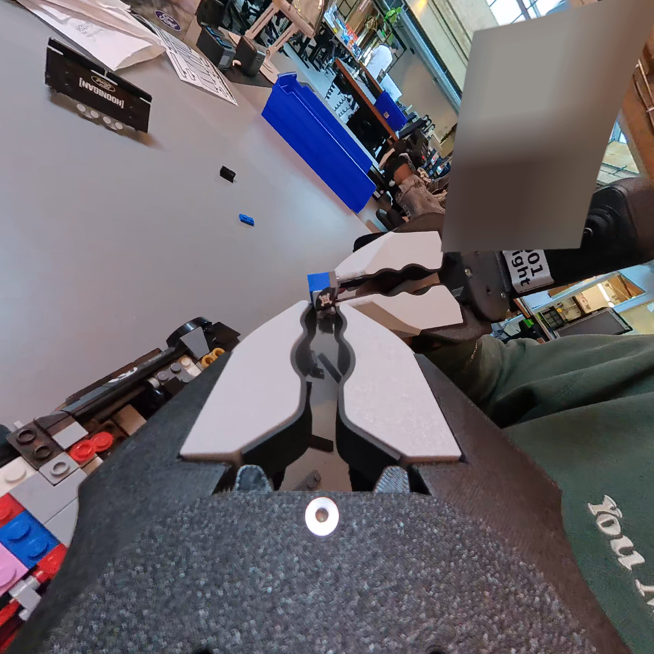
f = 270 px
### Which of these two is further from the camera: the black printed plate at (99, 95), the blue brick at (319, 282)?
The black printed plate.

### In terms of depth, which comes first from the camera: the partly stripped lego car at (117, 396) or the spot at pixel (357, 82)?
The partly stripped lego car at (117, 396).

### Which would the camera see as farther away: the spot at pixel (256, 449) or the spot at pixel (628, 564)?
The spot at pixel (628, 564).

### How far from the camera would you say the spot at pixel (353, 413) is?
~73 mm.

